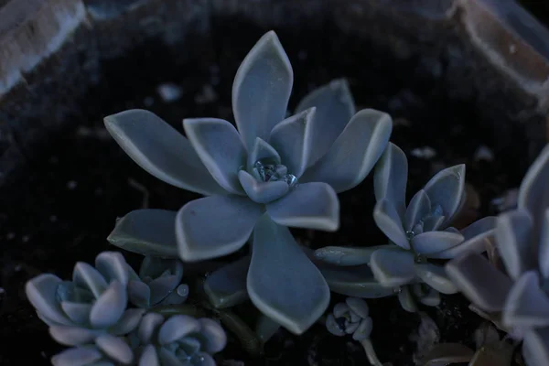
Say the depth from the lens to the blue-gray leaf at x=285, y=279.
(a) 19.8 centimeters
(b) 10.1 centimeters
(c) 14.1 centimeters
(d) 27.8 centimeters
d
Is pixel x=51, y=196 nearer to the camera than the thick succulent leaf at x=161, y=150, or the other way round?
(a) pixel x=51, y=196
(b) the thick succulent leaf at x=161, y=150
b
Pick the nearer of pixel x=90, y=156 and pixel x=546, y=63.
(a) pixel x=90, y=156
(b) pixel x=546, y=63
b
